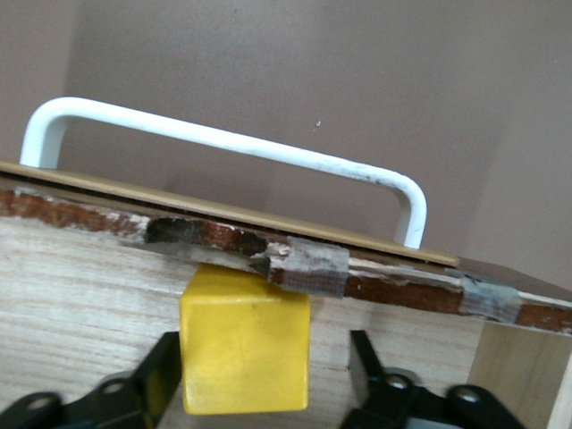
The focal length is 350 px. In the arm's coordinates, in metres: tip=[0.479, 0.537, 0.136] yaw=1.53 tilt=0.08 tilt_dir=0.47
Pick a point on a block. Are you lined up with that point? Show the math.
Block: at (247, 349)
Spot straight below the gripper: (265, 341)
Error right in the picture ≈ -0.006 m
Error up in the picture ≈ 0.018 m, ignoring height (the point only appears below the landing spot because of the viewpoint)
Picture right, in the arm's axes = (cos(yaw), sin(yaw)) = (cos(1.53), sin(1.53)) = (0.041, 0.999)
Picture up, in the arm's axes = (-sin(yaw), cos(yaw)) = (-0.999, 0.041)
Move = error right * picture right + error up * picture up = -0.006 * (0.041, 0.999) + 0.018 * (-0.999, 0.041) = (-0.018, -0.005) m
Goal = tip + move = (0.479, 0.537) + (-0.018, -0.005) = (0.461, 0.532) m
Distance to move = sqrt((-0.018)^2 + (-0.005)^2) = 0.019 m
Lined up (within 0.02 m)? 0.019 < 0.02, so yes
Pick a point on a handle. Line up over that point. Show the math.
Handle: at (232, 138)
Spot straight below the gripper: (265, 341)
Error right in the picture ≈ -0.011 m
Error up in the picture ≈ 0.095 m
Picture right, in the arm's axes = (cos(yaw), sin(yaw)) = (cos(1.53), sin(1.53)) = (0.041, 0.999)
Picture up, in the arm's axes = (-sin(yaw), cos(yaw)) = (-0.999, 0.041)
Move = error right * picture right + error up * picture up = -0.011 * (0.041, 0.999) + 0.095 * (-0.999, 0.041) = (-0.095, -0.007) m
Goal = tip + move = (0.479, 0.537) + (-0.095, -0.007) = (0.384, 0.530) m
Distance to move = sqrt((-0.095)^2 + (-0.007)^2) = 0.095 m
Lined up already (within 0.02 m)? 0.095 >= 0.02, so no
